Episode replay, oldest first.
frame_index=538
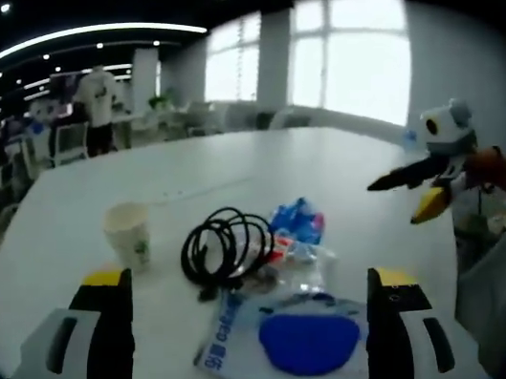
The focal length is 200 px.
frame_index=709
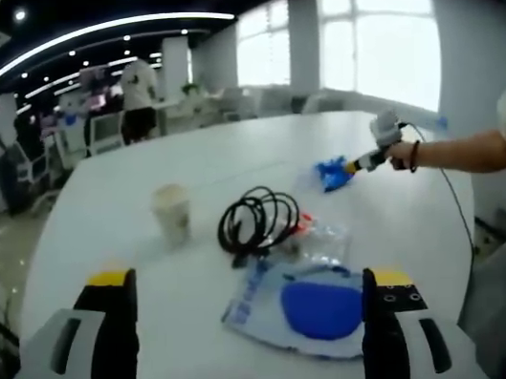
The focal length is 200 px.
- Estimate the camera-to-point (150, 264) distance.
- 0.265 metres
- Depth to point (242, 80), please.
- 4.051 metres
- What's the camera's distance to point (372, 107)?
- 2.002 metres
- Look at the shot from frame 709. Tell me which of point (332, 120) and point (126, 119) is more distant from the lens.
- point (126, 119)
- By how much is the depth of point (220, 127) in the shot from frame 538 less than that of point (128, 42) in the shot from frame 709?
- 1.056 metres
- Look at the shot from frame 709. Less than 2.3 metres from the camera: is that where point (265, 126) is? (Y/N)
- Y
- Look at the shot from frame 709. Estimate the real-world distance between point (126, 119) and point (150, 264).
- 2.473 metres
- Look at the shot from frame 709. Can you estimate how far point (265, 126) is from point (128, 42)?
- 5.653 metres
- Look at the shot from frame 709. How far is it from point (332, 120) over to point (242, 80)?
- 3.548 metres
